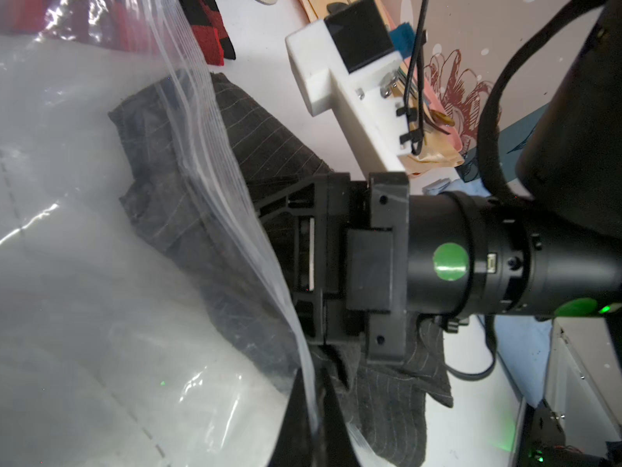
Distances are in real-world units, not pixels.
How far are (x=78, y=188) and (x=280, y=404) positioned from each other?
15.7 centimetres

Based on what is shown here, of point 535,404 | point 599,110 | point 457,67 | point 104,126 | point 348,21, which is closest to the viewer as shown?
point 599,110

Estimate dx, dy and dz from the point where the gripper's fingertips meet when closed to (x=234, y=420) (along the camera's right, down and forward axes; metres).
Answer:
(-0.042, 0.050, 0.052)

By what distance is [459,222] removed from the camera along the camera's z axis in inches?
4.41

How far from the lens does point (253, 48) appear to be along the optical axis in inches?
11.39

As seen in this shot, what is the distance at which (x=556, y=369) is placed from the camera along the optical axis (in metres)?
0.444

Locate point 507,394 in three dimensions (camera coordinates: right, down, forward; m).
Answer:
(0.257, 0.196, 0.345)

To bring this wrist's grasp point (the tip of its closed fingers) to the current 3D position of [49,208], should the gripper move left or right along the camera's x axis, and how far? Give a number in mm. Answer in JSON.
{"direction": "left", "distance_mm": 130}

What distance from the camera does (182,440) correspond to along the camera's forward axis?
13.6cm

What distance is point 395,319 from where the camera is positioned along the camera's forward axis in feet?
0.313

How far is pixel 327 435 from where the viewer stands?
6.6 centimetres

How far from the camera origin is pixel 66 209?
0.132 metres

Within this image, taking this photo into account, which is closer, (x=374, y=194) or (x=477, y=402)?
(x=374, y=194)

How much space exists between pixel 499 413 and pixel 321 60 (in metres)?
0.411

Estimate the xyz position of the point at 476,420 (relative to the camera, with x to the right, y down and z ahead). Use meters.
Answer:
(0.182, 0.193, 0.292)

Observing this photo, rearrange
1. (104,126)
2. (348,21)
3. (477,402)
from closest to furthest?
(348,21)
(104,126)
(477,402)

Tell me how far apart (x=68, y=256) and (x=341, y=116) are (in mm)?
152

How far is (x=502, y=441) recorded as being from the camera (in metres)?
0.306

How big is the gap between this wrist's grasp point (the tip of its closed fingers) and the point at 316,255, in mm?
43

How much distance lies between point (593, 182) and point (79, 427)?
0.233 m

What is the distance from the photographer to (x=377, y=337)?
9.5 cm

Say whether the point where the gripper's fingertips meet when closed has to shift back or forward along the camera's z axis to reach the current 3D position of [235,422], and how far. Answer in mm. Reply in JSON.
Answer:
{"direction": "forward", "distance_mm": 52}

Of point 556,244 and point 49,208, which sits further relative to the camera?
point 49,208

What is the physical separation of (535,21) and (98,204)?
61.7 centimetres

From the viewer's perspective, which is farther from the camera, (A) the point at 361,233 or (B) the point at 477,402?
(B) the point at 477,402

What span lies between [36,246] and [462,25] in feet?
2.115

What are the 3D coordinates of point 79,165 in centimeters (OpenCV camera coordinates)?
(-12.3, -3.4, 13.7)
